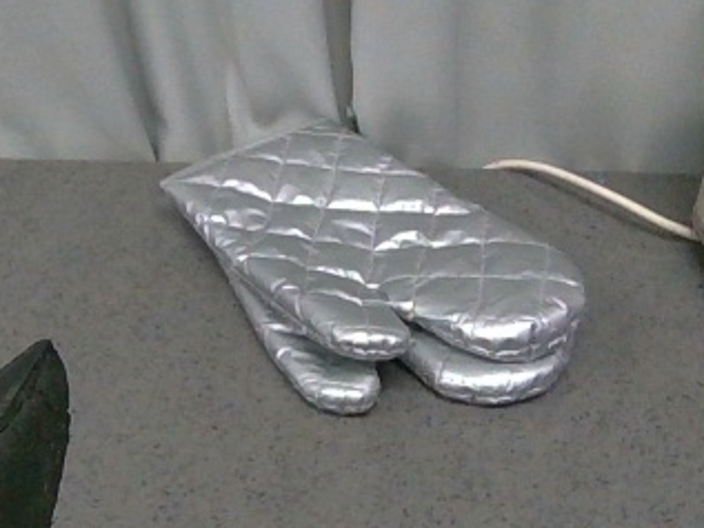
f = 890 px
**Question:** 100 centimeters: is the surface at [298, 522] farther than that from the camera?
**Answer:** no

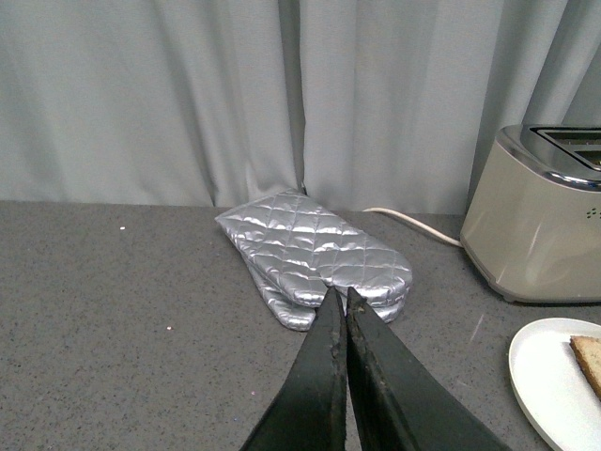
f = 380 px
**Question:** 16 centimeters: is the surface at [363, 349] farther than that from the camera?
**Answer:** no

